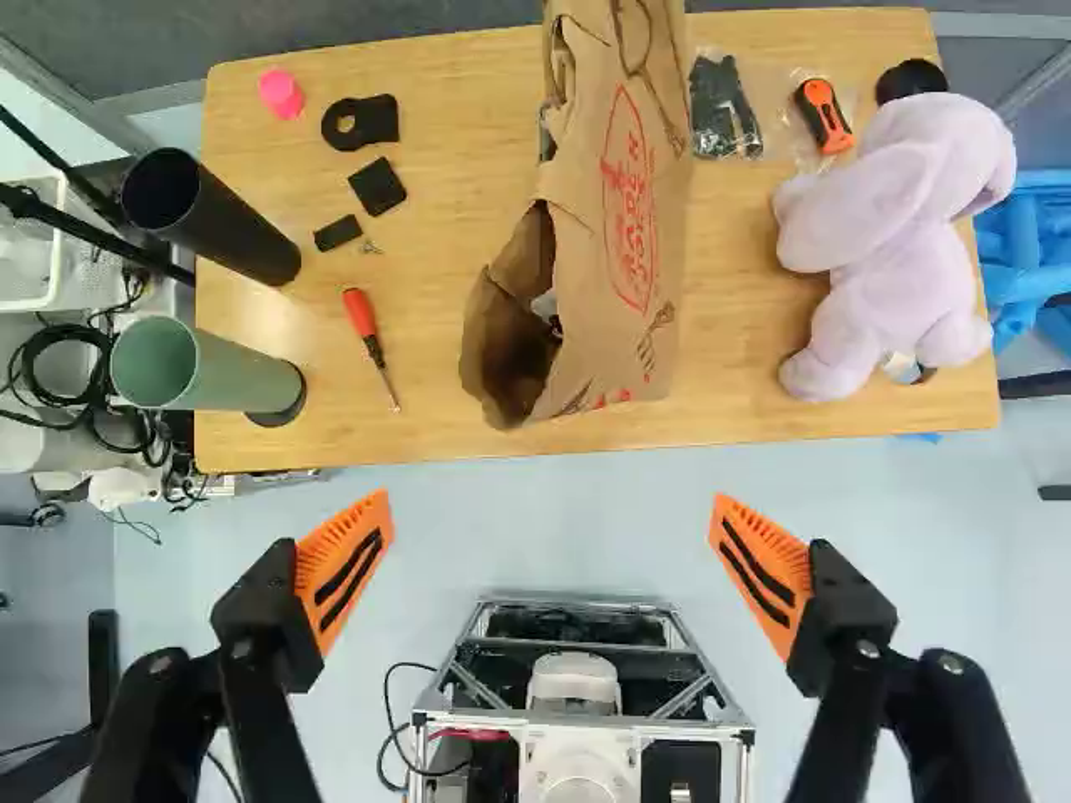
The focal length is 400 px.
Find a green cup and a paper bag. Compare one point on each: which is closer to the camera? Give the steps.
Green cup: pixel (169, 367), depth ≈ 41.1 cm
Paper bag: pixel (596, 243), depth ≈ 26.4 cm
Comparison: 26.4 < 41.1
Closer to the camera: paper bag
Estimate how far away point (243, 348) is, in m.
0.44
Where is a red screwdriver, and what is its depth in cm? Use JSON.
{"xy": [358, 308], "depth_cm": 51.4}
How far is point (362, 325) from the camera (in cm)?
51.4
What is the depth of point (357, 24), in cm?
56.7
